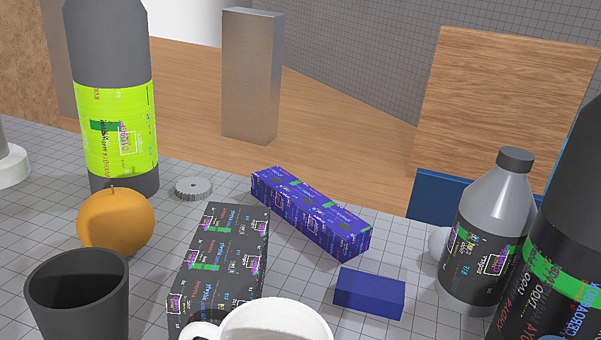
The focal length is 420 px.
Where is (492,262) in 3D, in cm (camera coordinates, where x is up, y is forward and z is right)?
(-8.7, 39.9, 18.0)

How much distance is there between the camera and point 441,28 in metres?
2.257

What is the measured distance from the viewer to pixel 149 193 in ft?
1.863

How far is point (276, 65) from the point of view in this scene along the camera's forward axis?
269.7 cm

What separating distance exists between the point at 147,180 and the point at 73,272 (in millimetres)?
247

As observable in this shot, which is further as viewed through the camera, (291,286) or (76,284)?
(291,286)

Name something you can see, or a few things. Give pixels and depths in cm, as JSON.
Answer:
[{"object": "box", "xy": [312, 213], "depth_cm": 50.9}, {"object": "bottle", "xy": [487, 236], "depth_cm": 39.0}, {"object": "block", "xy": [370, 293], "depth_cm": 41.7}, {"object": "gear", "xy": [193, 188], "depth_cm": 58.0}]

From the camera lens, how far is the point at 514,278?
353mm

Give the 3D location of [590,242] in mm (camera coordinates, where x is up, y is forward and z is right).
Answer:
(-49, 284, 194)

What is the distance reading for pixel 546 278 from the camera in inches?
12.38

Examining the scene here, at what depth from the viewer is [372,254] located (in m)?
0.506

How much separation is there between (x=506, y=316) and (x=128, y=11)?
47.4cm

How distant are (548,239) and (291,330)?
0.200 m

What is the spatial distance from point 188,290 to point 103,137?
0.876ft

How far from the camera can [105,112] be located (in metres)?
0.489

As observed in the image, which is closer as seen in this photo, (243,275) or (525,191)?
(243,275)

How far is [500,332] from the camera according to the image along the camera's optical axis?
36.4 centimetres

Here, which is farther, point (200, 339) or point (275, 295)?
point (275, 295)
